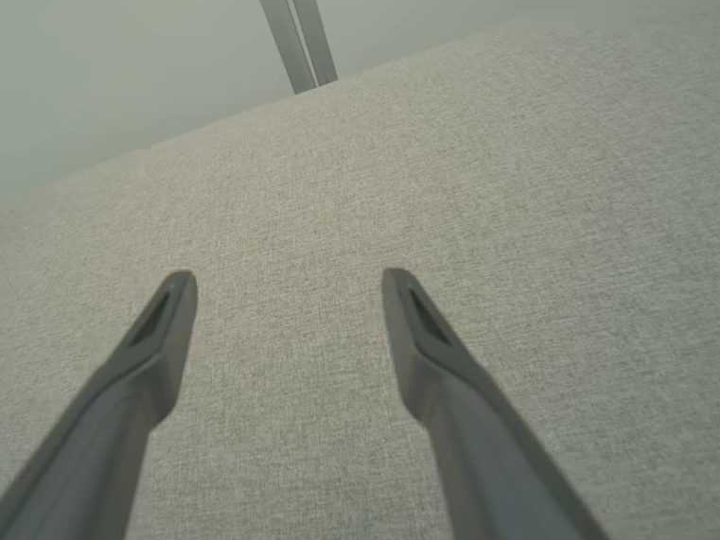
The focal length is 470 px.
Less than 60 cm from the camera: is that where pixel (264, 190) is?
Yes.

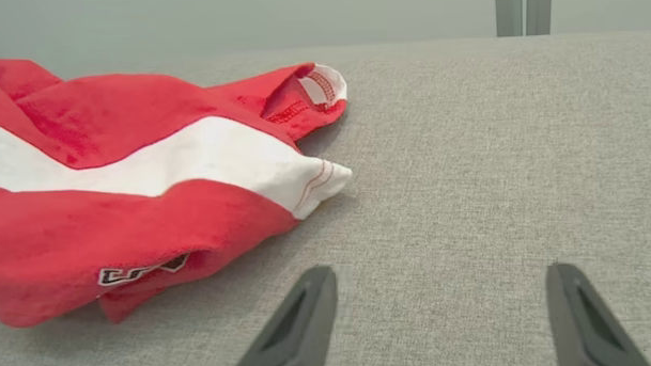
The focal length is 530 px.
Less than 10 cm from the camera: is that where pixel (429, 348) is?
No.

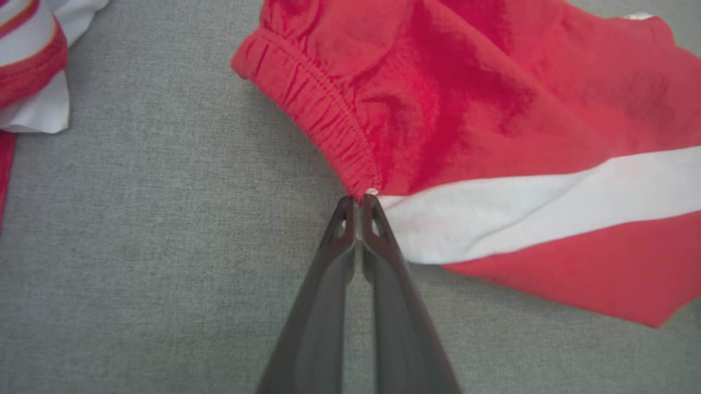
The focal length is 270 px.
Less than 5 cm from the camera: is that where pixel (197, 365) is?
No.

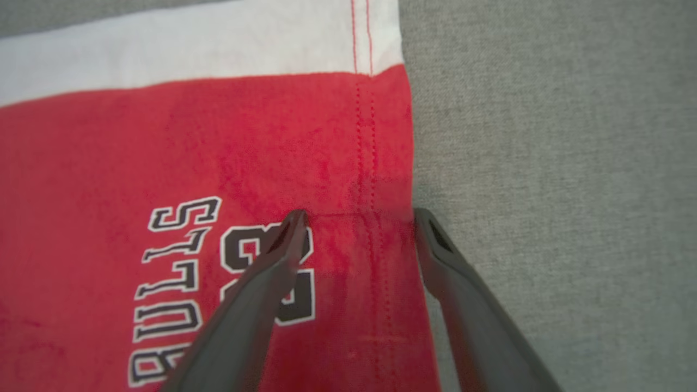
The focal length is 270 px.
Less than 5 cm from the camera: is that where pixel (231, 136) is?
No.

